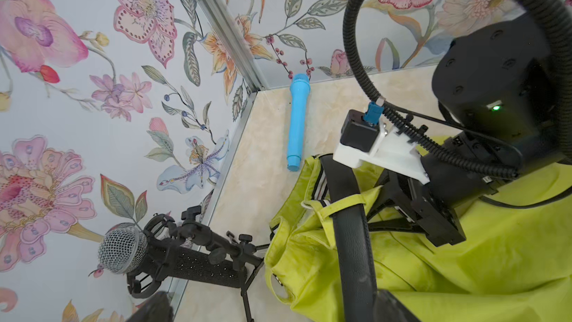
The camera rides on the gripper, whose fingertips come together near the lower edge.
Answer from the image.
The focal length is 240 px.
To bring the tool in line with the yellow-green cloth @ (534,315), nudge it right.
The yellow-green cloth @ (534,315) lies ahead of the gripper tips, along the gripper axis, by 2 inches.
